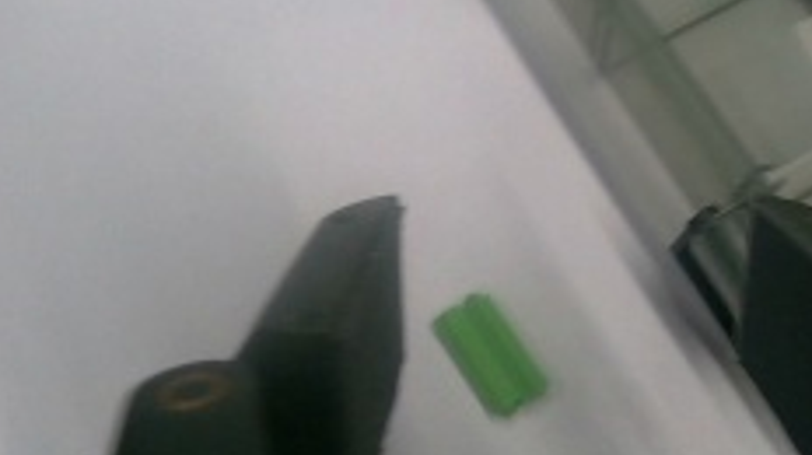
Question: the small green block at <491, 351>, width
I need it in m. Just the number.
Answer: 0.014

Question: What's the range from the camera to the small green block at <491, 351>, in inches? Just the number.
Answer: 6.3

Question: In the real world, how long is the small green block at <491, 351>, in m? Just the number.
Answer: 0.026

